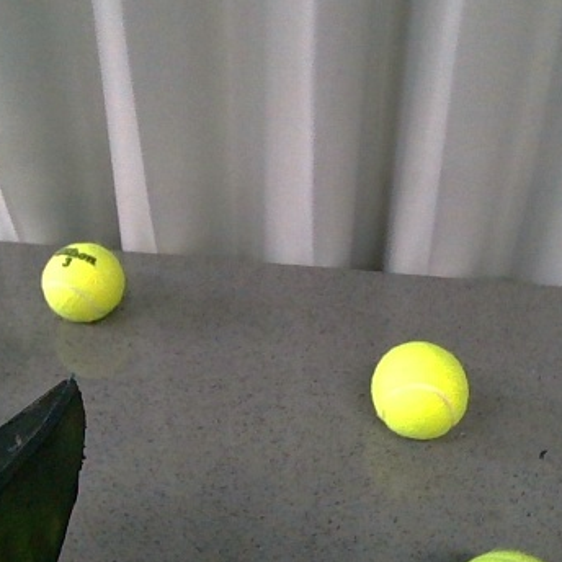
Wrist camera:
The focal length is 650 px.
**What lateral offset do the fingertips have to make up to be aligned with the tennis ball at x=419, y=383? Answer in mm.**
Probably 78 mm to the right.

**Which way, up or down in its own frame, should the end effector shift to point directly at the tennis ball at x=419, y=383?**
Shift down.

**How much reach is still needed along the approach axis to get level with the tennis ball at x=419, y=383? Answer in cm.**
26.6 cm forward.

